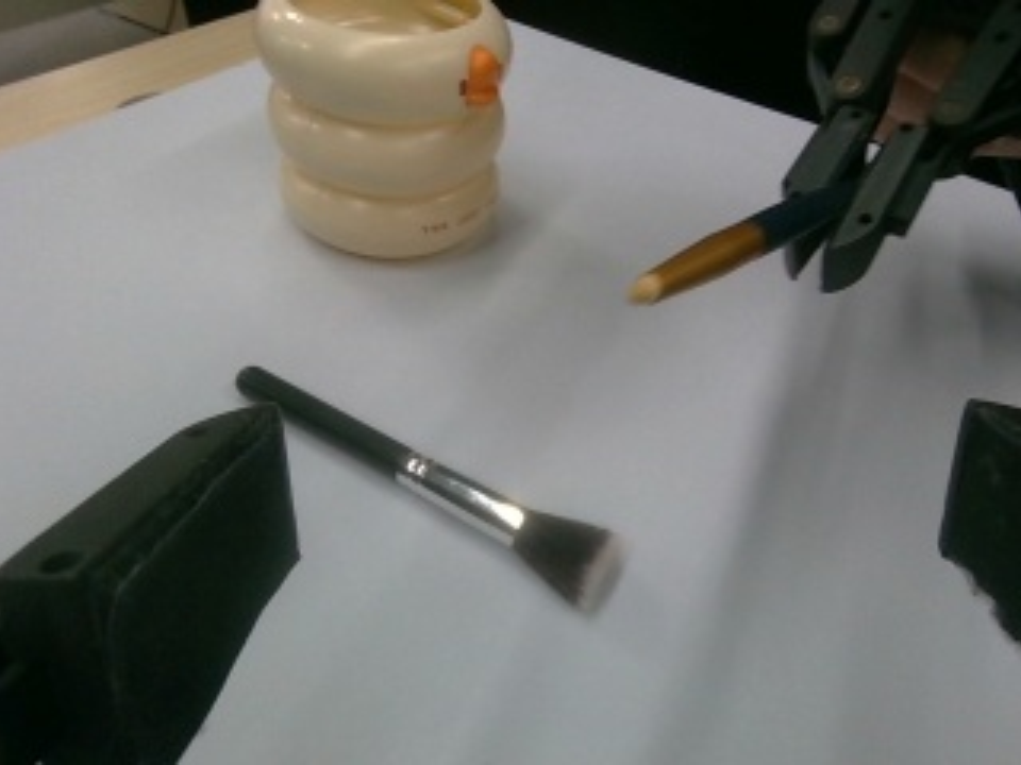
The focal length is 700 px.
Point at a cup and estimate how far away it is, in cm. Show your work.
Position in the image: (387, 132)
Edges: (272, 130), (502, 130)
Size in pixels = 502 - 272 = 230 px
Physical size ≈ 9.5 cm
Distance = focal length * physical size / size in pixels = 700 * 9.5 / 230 = 28.9 cm
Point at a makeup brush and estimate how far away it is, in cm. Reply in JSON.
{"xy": [422, 476], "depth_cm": 22.8}
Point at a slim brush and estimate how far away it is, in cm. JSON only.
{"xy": [719, 259], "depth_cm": 11.4}
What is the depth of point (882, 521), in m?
0.252
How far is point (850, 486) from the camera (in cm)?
26.1
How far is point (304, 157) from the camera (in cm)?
28.2
